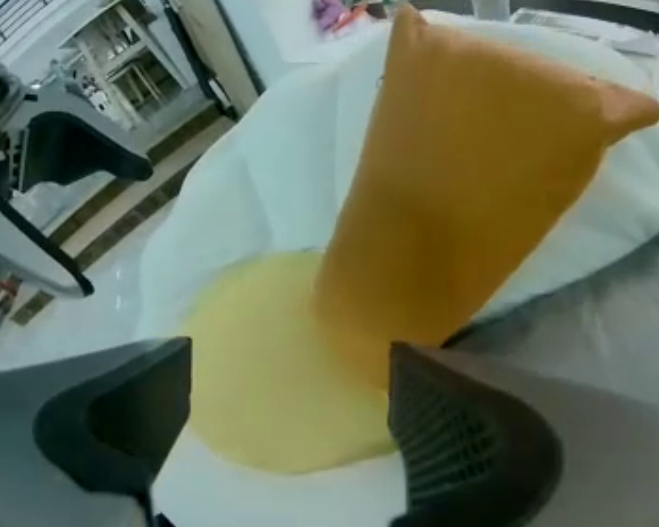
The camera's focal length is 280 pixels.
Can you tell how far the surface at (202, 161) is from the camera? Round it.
58 centimeters

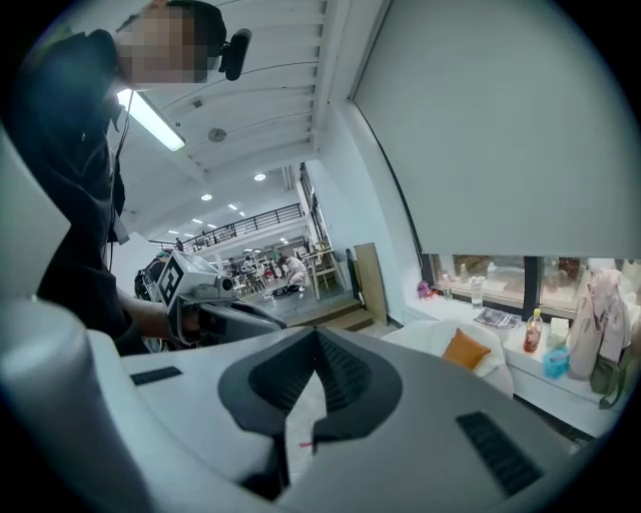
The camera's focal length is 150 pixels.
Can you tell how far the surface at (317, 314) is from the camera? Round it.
215 centimeters

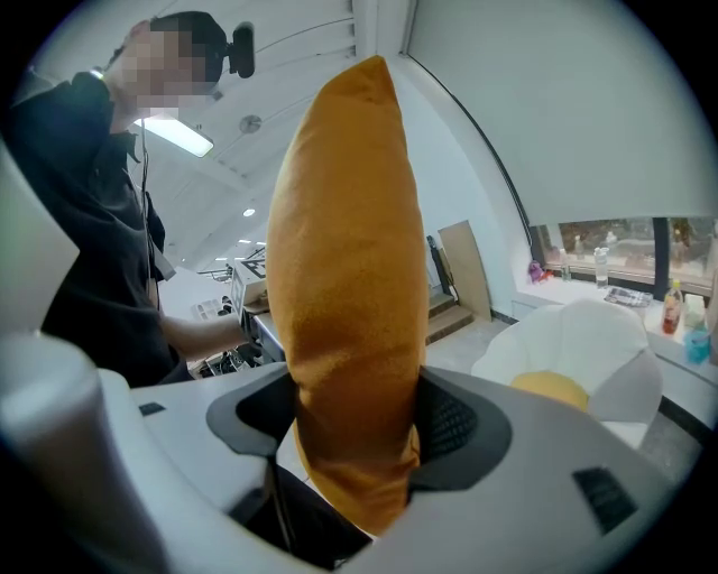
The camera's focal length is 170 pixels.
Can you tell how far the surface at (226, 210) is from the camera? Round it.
212 centimeters

